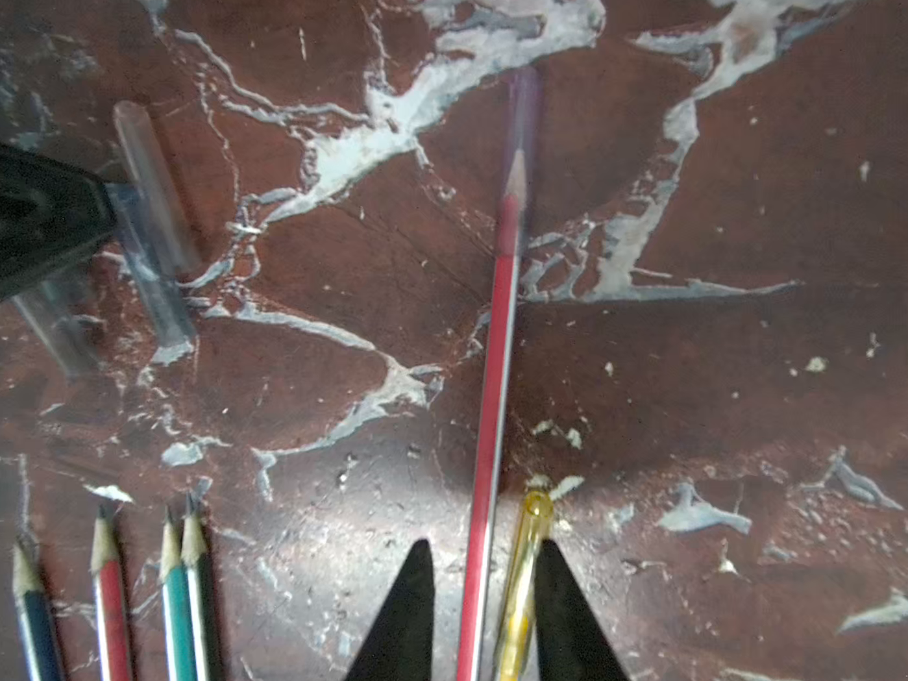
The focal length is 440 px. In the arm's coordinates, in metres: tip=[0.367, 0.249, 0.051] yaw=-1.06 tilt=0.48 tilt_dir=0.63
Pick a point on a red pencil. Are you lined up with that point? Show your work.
Red pencil: at (104, 558)
Spot straight below the gripper: (490, 505)
Gap right in the picture: about -0.119 m
Gap up in the picture: about -0.020 m
Picture right, in the arm's axes = (cos(yaw), sin(yaw)) = (cos(-1.06), sin(-1.06)) = (0.489, -0.872)
Picture up, in the arm's axes = (-sin(yaw), cos(yaw)) = (0.872, 0.489)
Move = gap right * picture right + gap up * picture up = -0.119 * (0.489, -0.872) + (-0.020) * (0.872, 0.489) = (-0.076, 0.094) m
New position = tip + move = (0.367, 0.249) + (-0.076, 0.094) = (0.291, 0.343) m
Distance to move = sqrt((-0.076)^2 + 0.094^2) = 0.121 m
Lined up (within 0.02 m)? 0.121 >= 0.02, so no
